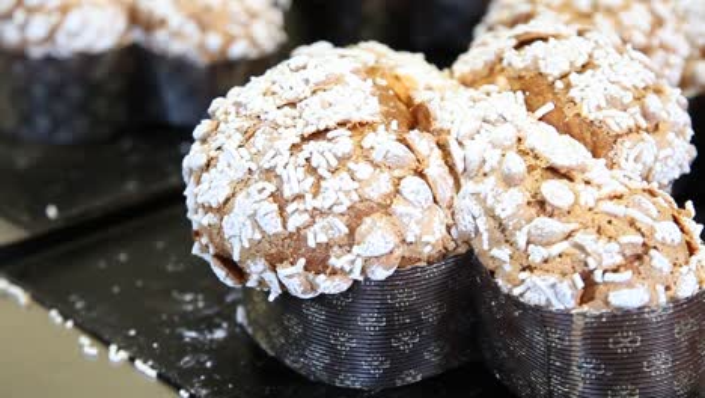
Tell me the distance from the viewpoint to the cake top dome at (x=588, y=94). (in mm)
approx. 837 mm
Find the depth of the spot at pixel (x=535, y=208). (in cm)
approx. 77.5 cm
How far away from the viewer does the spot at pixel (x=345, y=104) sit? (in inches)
approx. 32.2 in
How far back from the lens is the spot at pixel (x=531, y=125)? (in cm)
approx. 80.7 cm
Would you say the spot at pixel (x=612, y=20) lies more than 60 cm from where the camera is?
yes
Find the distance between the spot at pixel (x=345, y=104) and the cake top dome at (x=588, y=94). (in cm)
approx. 11.5 cm
